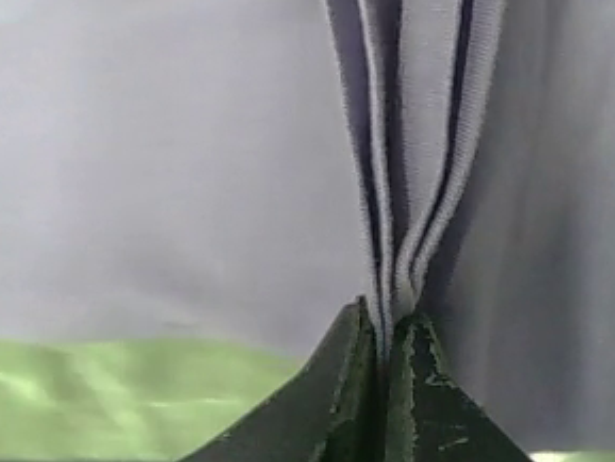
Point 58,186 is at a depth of 272 mm.
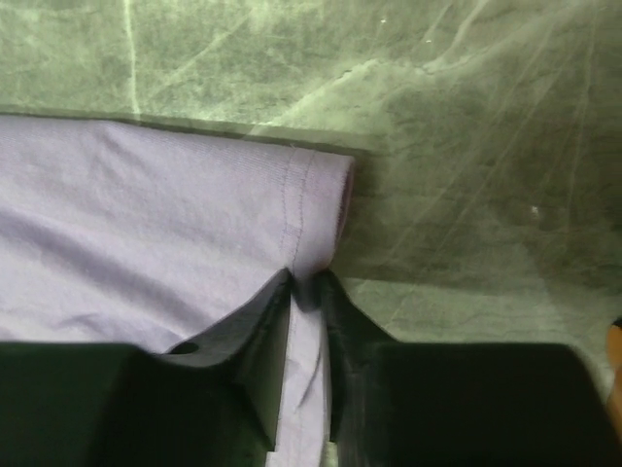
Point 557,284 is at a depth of 135 mm.
